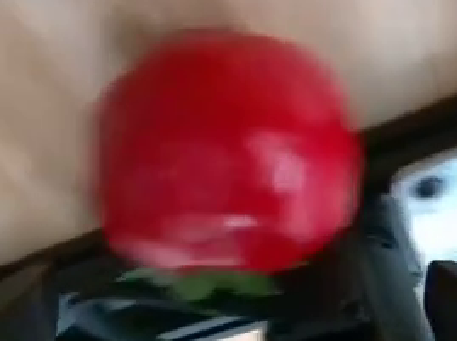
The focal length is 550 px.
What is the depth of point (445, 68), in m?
0.175
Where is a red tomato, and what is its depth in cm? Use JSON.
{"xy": [230, 172], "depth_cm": 12.0}
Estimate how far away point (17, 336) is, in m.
0.087
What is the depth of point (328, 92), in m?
0.132
